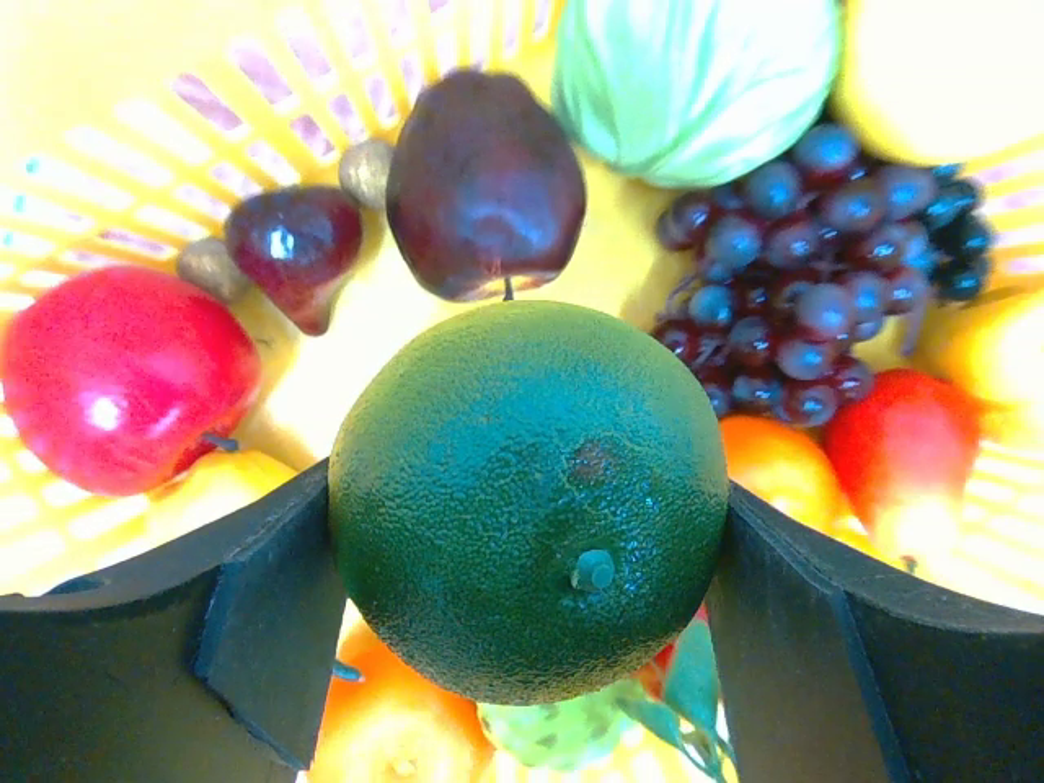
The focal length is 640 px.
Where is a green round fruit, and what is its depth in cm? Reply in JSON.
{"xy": [530, 482], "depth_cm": 9.7}
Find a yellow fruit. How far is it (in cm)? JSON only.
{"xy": [937, 80], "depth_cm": 20.1}
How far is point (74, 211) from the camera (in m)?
0.194
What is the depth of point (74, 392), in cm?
19.9
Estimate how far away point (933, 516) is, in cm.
24.0
